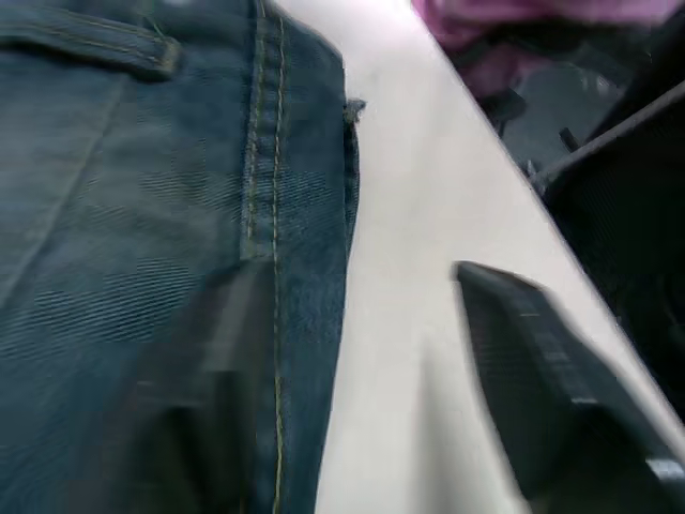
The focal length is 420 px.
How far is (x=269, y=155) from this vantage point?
0.445ft

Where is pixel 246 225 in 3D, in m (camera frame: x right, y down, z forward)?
(-0.027, -0.008, 0.119)

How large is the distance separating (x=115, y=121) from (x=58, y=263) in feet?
0.17

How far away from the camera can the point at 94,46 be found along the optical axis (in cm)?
13.5

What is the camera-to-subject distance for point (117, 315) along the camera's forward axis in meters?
0.10

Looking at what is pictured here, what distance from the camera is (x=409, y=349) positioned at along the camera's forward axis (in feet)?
0.43

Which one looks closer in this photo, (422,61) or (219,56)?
(219,56)

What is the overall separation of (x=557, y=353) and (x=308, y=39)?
0.15 meters

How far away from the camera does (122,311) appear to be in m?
0.10

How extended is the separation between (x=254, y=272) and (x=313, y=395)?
0.04 meters

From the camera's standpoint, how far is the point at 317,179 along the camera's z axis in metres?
0.14

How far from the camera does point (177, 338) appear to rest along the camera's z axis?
6.4 cm

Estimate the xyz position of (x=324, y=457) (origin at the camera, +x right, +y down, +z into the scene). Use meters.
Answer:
(-0.004, 0.051, 0.105)

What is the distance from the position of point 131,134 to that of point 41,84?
0.03 m

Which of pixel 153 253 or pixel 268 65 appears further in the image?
pixel 268 65

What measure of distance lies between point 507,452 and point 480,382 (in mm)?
15

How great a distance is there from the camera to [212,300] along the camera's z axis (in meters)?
0.07

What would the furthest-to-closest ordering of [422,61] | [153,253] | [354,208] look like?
[422,61], [354,208], [153,253]

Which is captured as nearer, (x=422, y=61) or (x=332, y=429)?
(x=332, y=429)

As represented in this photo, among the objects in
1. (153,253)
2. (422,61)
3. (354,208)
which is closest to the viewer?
(153,253)

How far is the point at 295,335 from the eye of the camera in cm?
10.8

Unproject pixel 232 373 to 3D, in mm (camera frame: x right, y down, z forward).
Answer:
(-15, 17, 60)

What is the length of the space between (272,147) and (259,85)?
2.7 centimetres
